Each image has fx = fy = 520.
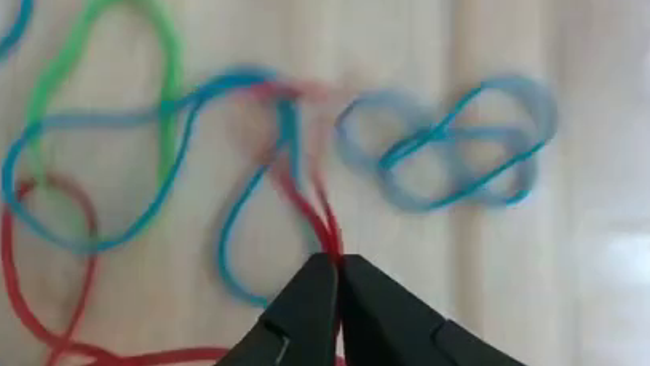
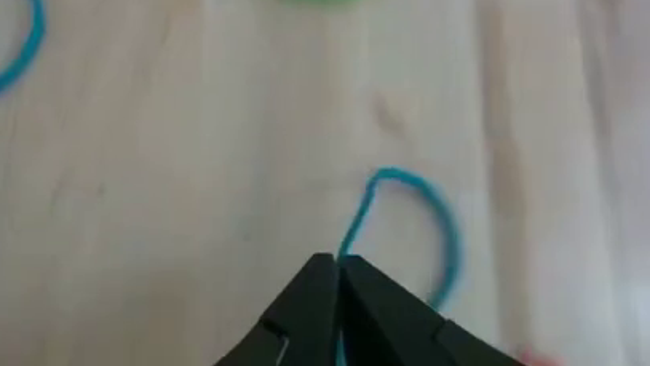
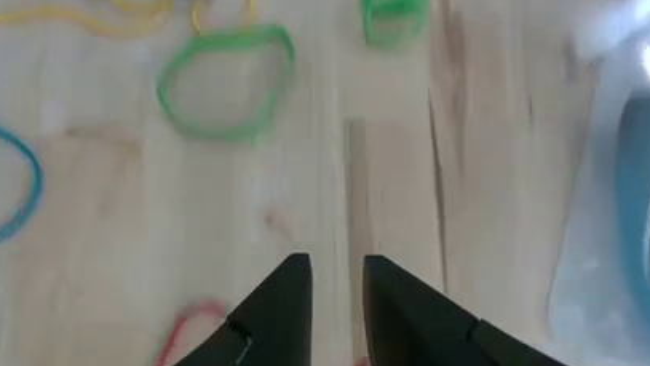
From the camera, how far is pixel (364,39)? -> about 25.6 cm
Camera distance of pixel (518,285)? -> about 24.5 cm
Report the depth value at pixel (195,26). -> about 23.6 cm
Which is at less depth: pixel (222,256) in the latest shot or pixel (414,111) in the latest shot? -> pixel (222,256) in the latest shot
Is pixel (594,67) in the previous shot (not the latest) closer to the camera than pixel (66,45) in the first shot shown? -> no
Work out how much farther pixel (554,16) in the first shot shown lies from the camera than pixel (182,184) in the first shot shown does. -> about 5.1 cm
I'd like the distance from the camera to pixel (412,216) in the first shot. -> about 16.6 cm
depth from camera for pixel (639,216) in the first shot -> about 19.5 cm
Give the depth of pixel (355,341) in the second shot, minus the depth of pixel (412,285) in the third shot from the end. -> -7.3 cm
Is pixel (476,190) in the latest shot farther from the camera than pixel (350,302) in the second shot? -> yes
